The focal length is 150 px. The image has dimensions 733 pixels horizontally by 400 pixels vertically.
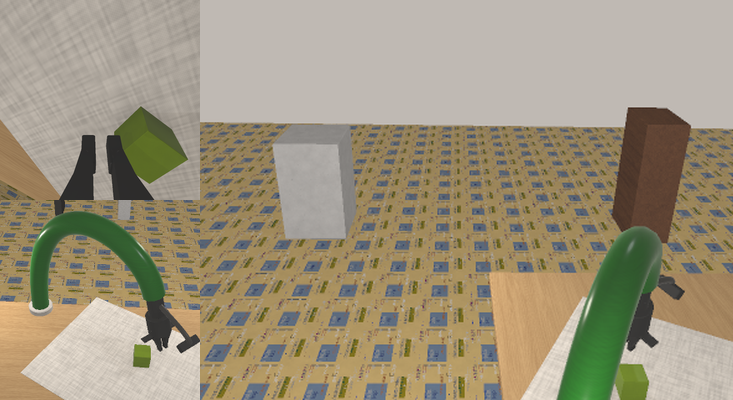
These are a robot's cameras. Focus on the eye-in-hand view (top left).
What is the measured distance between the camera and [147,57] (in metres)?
0.171

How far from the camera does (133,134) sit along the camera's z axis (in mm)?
167

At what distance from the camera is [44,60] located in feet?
0.602

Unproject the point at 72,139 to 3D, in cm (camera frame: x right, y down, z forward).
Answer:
(-4.1, 5.9, 22.9)

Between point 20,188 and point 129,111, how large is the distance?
27.4cm

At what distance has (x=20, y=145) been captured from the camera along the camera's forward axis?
9.84 inches

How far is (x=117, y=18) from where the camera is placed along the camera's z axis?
0.520 ft

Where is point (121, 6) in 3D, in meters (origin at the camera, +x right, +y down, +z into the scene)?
(0.020, -0.092, 0.154)

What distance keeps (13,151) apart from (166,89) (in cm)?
25.8

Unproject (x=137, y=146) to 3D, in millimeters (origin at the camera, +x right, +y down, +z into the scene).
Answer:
(38, 47, 158)

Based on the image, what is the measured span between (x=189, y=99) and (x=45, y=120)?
7.38 inches

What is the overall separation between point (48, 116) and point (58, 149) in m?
0.062

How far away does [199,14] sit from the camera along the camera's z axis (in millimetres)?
152

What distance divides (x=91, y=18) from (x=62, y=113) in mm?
124

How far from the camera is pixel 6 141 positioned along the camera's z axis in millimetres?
249

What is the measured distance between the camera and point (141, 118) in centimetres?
17.6

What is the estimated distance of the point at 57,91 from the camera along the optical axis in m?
0.199
